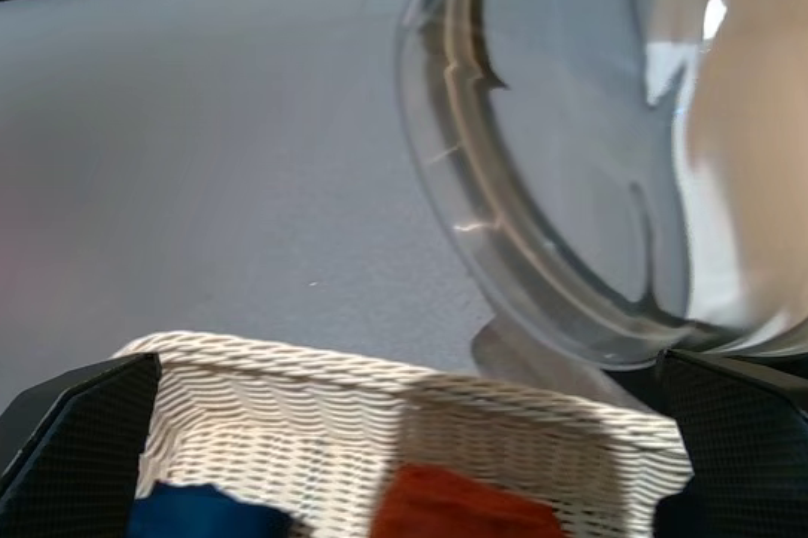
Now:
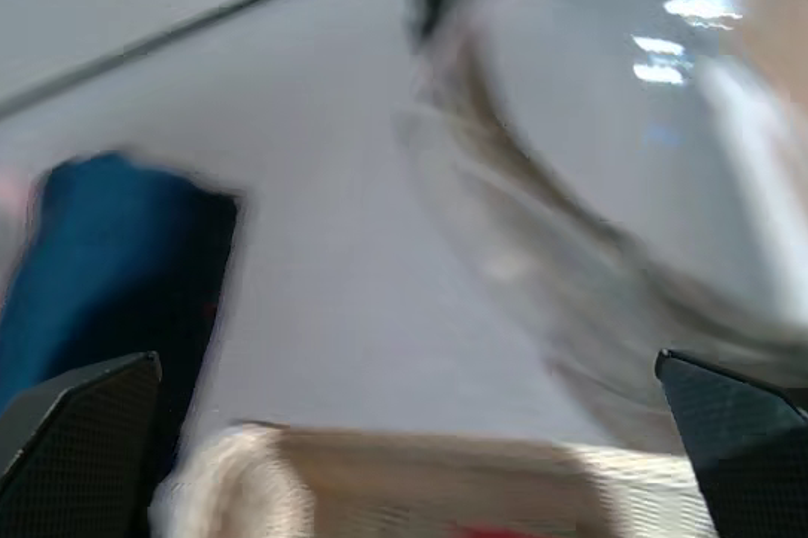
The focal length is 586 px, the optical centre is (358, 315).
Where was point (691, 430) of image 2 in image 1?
on the gripper
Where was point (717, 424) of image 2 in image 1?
on the gripper
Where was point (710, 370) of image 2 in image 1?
on the gripper
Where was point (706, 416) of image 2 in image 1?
on the gripper
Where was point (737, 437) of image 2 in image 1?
on the gripper
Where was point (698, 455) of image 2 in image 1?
on the gripper
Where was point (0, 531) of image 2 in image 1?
on the gripper
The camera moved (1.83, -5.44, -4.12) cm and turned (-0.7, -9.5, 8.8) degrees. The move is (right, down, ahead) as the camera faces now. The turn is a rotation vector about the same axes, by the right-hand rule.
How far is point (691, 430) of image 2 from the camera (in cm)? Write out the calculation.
In image 1: it moves with the camera, so can't triangulate
Estimated depth ≈ 9.5 cm
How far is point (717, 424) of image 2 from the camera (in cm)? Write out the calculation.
In image 1: it moves with the camera, so can't triangulate
Estimated depth ≈ 8.8 cm
